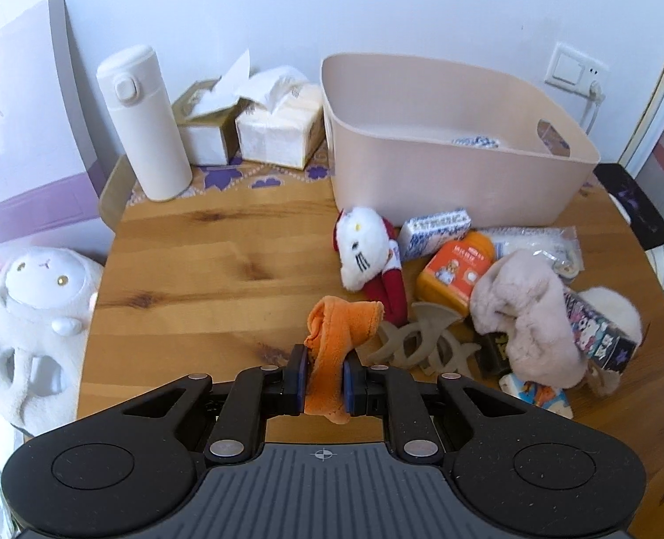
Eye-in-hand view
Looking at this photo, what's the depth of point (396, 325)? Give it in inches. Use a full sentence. The z-distance from the camera to point (396, 325) is 9.9 in.
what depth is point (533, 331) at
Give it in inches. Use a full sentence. Looking through the camera, point (533, 331) is about 7.1 in away.
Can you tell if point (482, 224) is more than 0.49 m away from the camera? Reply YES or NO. NO.
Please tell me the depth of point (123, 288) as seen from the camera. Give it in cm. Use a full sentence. The estimated depth of point (123, 288) from the camera is 27.1 cm.
